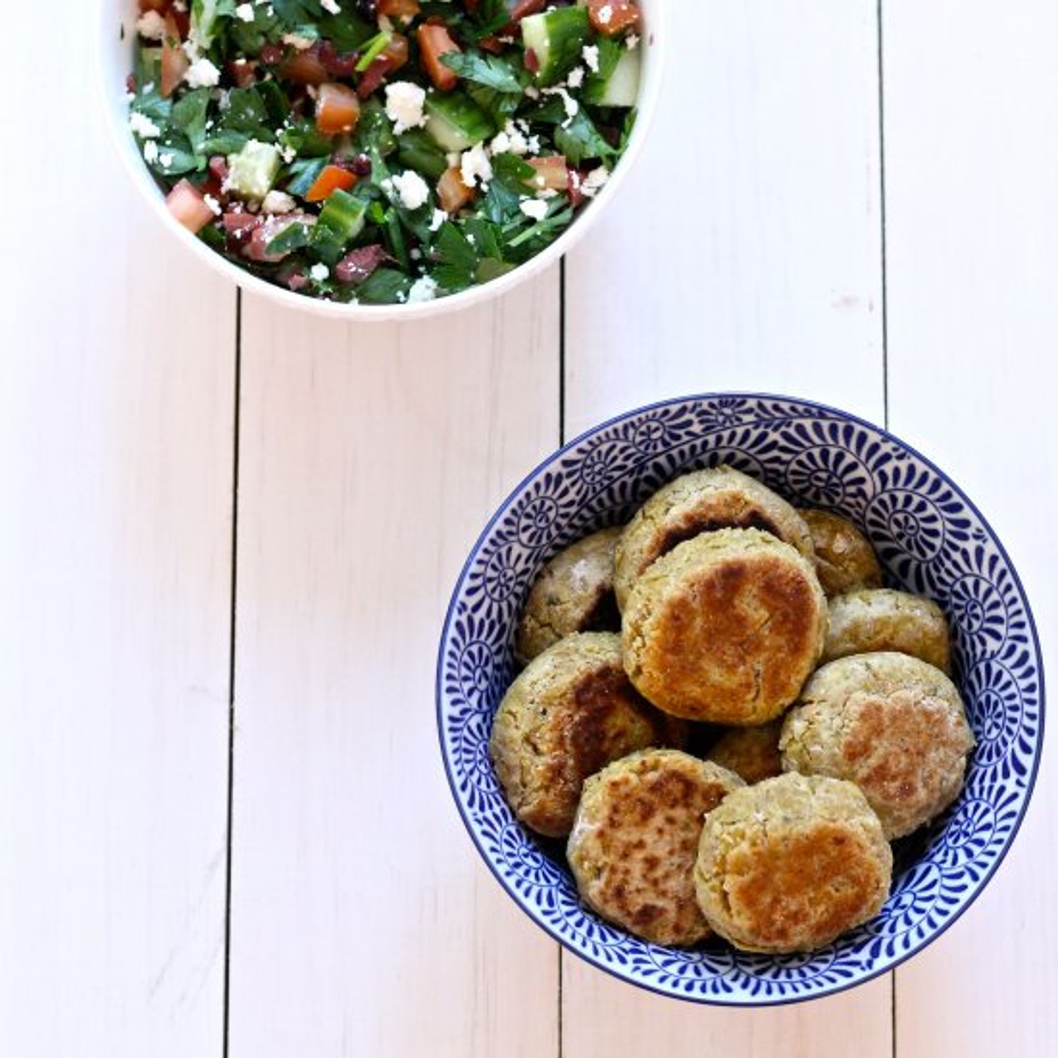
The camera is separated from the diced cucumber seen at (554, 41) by 0.67 metres.
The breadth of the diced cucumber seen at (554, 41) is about 0.02 metres.
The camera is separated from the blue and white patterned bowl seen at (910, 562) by 0.65 metres.
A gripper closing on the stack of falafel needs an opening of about 0.12 metres.
